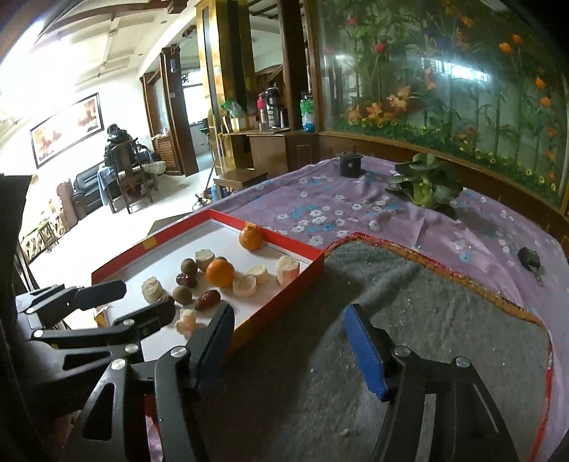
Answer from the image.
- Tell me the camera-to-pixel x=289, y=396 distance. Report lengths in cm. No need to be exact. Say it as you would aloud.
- sixteen centimetres
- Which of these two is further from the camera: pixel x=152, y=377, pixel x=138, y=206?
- pixel x=138, y=206
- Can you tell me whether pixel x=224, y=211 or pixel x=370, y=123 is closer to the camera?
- pixel x=224, y=211
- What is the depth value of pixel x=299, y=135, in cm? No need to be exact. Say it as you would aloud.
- one hundred forty-three centimetres
